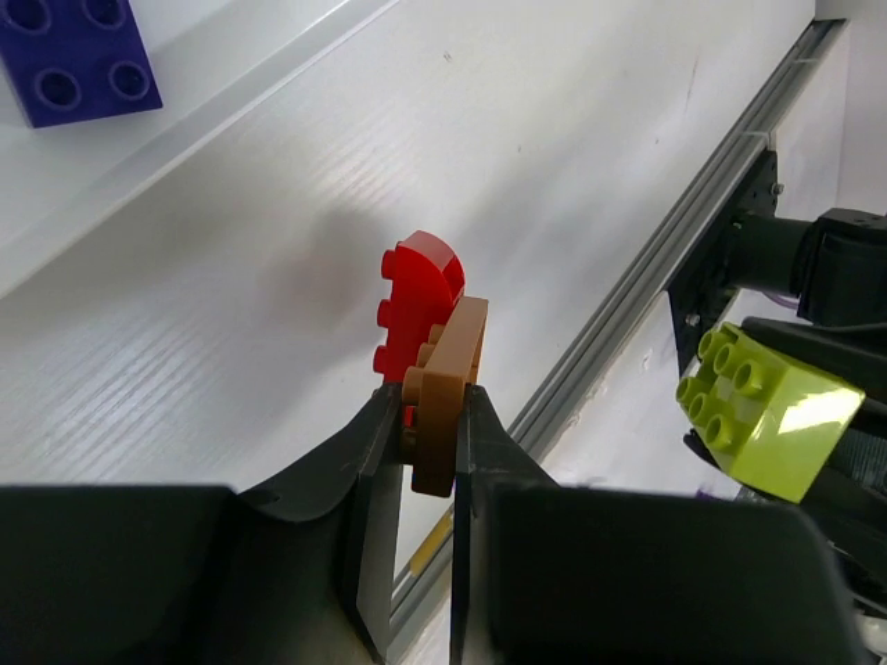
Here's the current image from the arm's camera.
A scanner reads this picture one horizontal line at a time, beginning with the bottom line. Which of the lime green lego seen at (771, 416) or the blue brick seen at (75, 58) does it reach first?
The lime green lego.
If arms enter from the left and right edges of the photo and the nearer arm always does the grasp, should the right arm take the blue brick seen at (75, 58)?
No.
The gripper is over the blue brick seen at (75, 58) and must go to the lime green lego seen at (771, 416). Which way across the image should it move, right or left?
Right.
